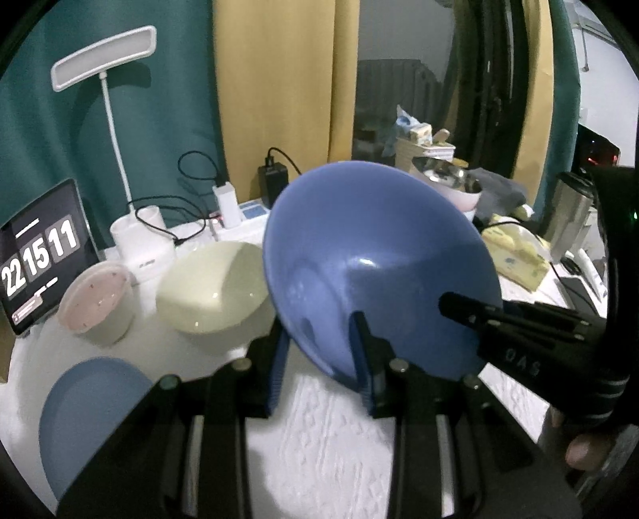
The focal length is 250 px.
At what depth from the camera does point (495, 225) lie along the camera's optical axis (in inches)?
11.32

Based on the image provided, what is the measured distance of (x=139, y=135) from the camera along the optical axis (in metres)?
0.260

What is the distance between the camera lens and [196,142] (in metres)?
0.340

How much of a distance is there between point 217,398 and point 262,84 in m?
0.383

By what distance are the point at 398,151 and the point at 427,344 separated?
416 mm

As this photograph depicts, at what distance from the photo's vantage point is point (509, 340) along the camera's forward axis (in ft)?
0.237

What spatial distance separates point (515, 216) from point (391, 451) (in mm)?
480

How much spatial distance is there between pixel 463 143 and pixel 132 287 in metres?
1.251

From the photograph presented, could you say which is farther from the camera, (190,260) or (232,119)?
(232,119)

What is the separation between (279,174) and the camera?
0.355 meters

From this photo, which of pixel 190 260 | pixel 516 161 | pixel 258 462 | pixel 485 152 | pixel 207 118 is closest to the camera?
pixel 258 462

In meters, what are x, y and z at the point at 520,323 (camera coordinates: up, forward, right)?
(-0.033, 0.089, 0.102)

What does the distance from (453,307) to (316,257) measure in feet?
0.354

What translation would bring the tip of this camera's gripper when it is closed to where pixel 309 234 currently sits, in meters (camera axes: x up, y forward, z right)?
(0.051, 0.046, -0.006)

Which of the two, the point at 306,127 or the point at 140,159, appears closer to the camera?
the point at 140,159

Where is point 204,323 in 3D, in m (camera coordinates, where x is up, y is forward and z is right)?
(-0.071, 0.238, -0.123)

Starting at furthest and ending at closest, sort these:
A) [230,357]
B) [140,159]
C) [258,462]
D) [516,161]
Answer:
1. [516,161]
2. [140,159]
3. [230,357]
4. [258,462]

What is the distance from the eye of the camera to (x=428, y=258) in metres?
0.201

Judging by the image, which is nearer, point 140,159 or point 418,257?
point 418,257

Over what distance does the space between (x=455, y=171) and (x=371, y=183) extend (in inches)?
9.19

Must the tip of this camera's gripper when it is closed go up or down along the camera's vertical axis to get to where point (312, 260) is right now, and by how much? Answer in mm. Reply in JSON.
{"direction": "up", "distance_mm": 33}

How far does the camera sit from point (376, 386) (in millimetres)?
73

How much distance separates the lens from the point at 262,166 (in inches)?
14.25

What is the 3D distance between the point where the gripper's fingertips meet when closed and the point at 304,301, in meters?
0.035

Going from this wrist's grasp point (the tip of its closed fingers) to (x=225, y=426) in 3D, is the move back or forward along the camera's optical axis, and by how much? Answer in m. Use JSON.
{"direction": "back", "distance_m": 0.079}

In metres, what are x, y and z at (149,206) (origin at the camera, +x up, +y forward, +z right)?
(0.082, 0.318, -0.269)

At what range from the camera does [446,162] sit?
1.100 ft
